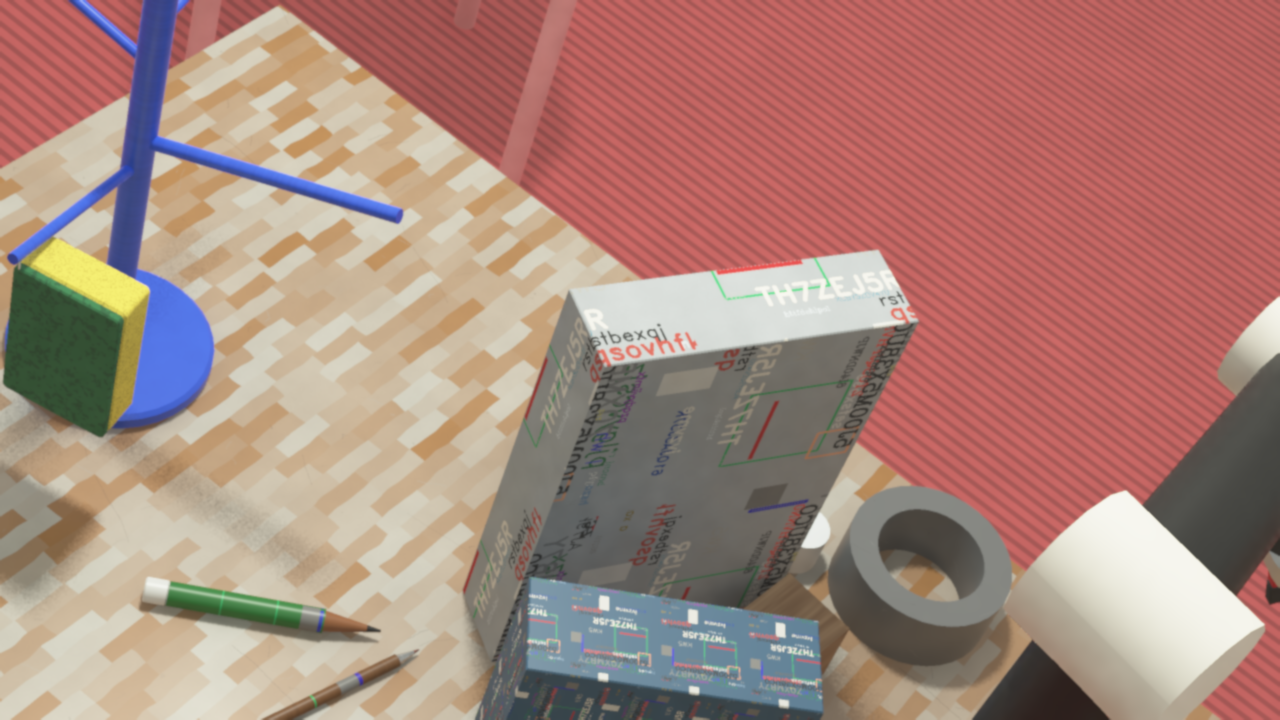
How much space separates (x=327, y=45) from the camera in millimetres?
1855

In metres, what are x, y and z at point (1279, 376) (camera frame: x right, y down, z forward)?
(0.313, 0.008, 1.176)

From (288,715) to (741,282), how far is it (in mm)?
383

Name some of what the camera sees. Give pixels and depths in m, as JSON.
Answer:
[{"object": "box", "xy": [689, 432], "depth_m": 1.396}]

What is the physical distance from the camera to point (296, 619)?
1.494 metres

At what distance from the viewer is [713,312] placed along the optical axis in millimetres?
1356

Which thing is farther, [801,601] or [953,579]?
[953,579]

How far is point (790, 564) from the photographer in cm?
157.4

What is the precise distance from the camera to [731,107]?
3.173 metres

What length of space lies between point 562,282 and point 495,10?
1.482m

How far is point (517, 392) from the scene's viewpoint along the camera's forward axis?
1678 mm

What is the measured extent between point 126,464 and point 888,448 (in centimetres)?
144.2

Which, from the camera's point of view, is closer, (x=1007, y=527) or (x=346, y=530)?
(x=346, y=530)

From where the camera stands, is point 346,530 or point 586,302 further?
point 346,530

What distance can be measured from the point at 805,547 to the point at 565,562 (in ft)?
0.720

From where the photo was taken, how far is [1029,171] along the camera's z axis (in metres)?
3.246

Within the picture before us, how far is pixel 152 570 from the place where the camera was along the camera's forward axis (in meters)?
1.505

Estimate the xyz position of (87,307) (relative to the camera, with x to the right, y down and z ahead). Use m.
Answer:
(-0.317, -0.030, 1.379)
